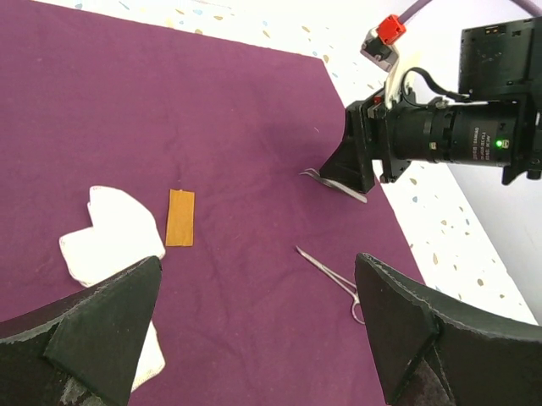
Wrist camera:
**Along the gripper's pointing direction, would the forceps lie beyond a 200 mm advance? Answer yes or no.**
No.

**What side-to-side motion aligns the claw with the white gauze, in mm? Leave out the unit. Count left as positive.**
124

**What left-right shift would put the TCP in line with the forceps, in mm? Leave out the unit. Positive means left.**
-73

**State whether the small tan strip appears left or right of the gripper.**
left

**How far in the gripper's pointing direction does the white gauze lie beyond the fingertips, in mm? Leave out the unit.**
84

